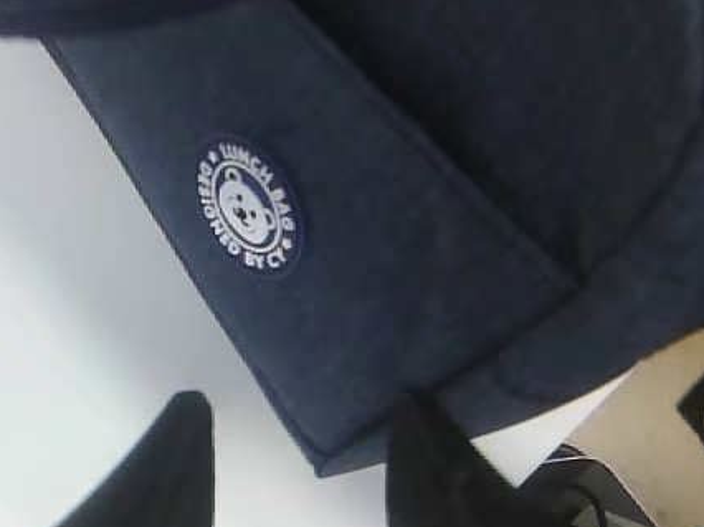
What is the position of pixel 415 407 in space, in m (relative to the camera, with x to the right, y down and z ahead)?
(0.008, 0.019, 0.111)

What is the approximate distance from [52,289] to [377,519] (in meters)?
0.119

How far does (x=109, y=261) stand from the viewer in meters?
0.245

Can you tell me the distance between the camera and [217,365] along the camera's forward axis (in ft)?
0.810

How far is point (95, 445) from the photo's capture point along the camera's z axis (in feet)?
0.756

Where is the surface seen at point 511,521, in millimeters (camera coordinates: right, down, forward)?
(16, 26, 85)

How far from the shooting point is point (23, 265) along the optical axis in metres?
0.237

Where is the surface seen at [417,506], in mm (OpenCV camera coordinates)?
(8, 29, 99)

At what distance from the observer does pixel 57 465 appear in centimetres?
22.6

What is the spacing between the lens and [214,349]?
0.248 metres

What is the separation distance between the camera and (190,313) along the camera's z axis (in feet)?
0.815

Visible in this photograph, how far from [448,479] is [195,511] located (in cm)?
3.0

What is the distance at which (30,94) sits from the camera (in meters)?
0.251

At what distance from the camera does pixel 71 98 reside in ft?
0.835
